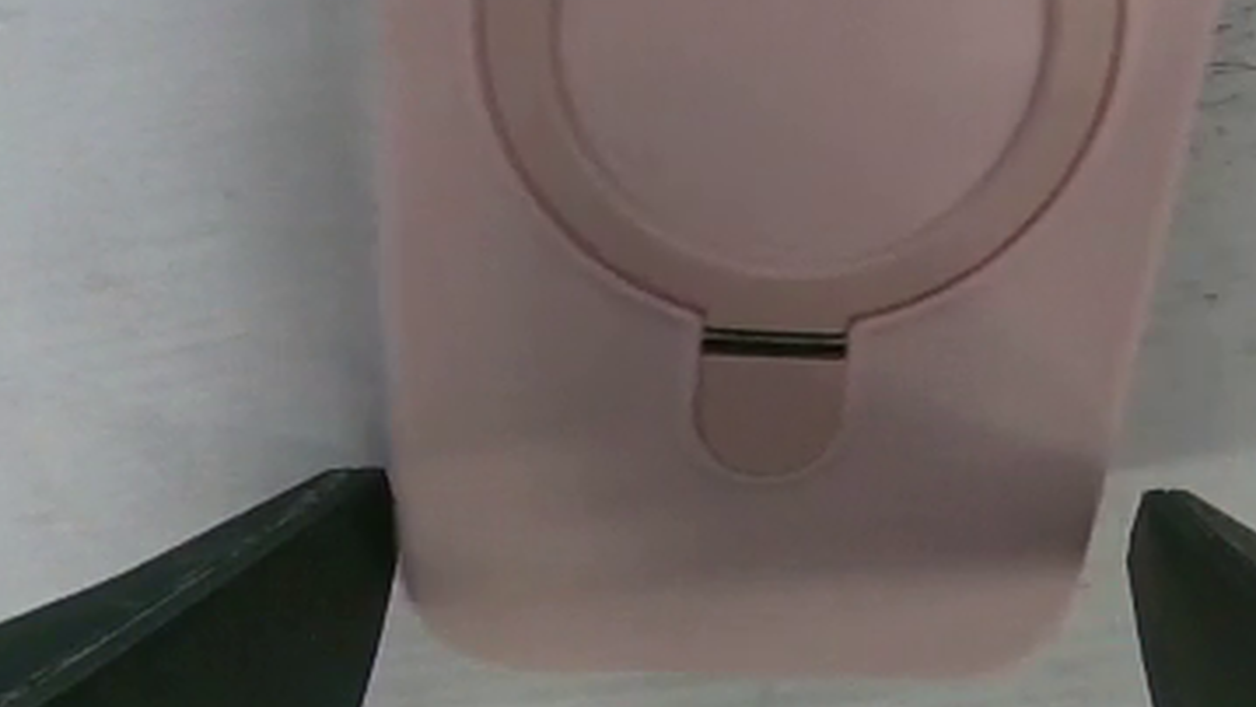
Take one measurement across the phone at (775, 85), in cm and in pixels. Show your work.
Actual size ≈ 7.3 cm
Edge pixels: (386, 85), (1194, 85)
Apparent size = 1194 - 386 = 808 px
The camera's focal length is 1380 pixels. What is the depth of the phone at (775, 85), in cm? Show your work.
Depth = focal length * actual size / apparent size = 1380 * 7.3 / 808 = 12.5 cm
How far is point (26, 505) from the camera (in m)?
0.154
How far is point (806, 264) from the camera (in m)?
0.132
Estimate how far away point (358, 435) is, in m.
0.152
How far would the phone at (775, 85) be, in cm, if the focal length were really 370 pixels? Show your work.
Depth = focal length * actual size / apparent size = 370 * 7.3 / 808 = 3.3 cm
